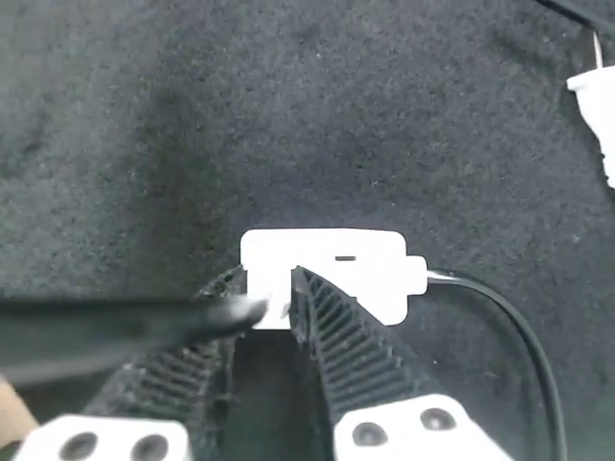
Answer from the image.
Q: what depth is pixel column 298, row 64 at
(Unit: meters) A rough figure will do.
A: It's 0.14 m away.
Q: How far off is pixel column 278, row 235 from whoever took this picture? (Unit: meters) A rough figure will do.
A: 0.13 m from the camera.
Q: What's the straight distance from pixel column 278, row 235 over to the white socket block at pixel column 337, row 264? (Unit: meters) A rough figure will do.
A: They're about 0.02 m apart.
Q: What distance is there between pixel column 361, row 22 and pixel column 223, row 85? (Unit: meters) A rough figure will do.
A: Approximately 0.05 m.
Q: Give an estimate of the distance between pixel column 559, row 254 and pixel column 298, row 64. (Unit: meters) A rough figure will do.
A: Approximately 0.10 m.
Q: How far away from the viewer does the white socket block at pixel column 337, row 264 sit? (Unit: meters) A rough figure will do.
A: It's about 0.13 m away.
